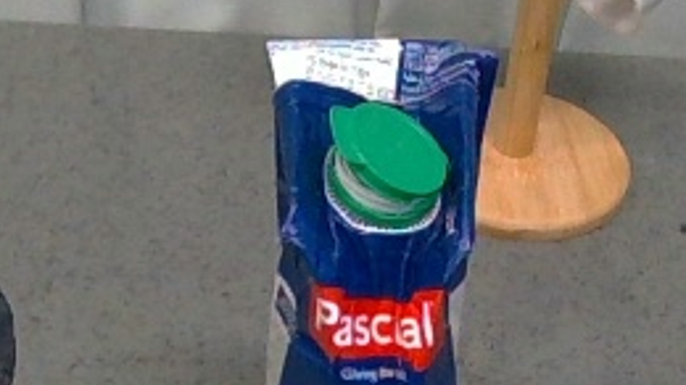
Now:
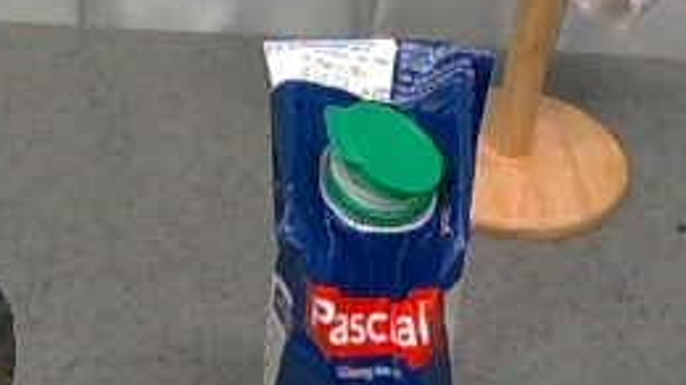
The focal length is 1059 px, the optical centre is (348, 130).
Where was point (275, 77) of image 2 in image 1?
[279, 77]
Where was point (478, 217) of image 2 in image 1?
[482, 218]
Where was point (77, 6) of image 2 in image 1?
[79, 5]
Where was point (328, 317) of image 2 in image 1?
[332, 319]
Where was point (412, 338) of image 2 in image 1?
[417, 340]
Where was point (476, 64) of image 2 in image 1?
[481, 65]
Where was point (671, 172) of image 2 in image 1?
[674, 173]
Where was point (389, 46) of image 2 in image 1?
[393, 46]
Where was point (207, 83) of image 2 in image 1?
[208, 82]
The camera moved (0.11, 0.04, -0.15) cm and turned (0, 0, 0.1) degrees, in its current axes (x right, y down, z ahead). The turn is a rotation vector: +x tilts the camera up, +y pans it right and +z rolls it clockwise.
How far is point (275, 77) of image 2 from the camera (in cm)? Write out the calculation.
Match in image 1: (279, 77)
Lens distortion: small
With the camera's turn undone = (279, 77) rotated by (0, 0, -0.1) degrees = (279, 77)
Shift in x = 279 - 275 = 4 px, too small to triangulate
Estimated depth: about 29.2 cm
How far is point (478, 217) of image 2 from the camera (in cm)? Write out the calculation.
Match in image 1: (482, 218)
Lens distortion: small
With the camera's turn undone = (482, 218) rotated by (0, 0, -0.1) degrees = (482, 218)
Shift in x = 482 - 478 = 4 px, too small to triangulate
Estimated depth: about 54.6 cm
